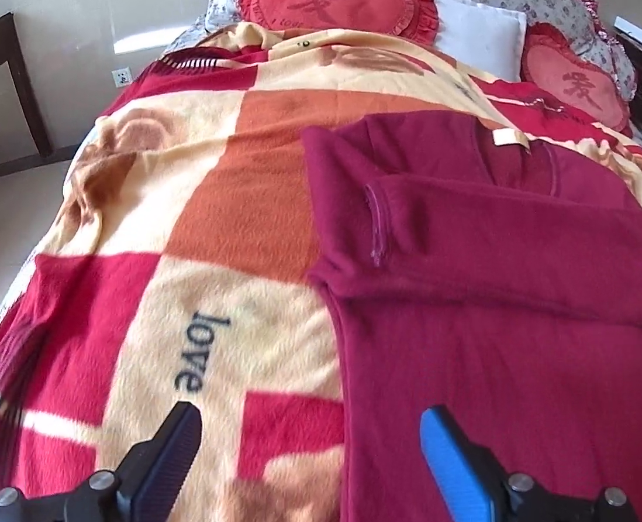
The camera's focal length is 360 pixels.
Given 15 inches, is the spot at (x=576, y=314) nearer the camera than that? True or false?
true
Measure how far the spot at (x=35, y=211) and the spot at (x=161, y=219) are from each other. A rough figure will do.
around 52 inches
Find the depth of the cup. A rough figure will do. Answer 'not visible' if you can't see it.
not visible
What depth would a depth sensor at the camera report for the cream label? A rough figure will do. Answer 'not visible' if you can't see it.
around 13 inches
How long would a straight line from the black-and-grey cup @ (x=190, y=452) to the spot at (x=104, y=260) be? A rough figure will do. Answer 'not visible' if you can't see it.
not visible
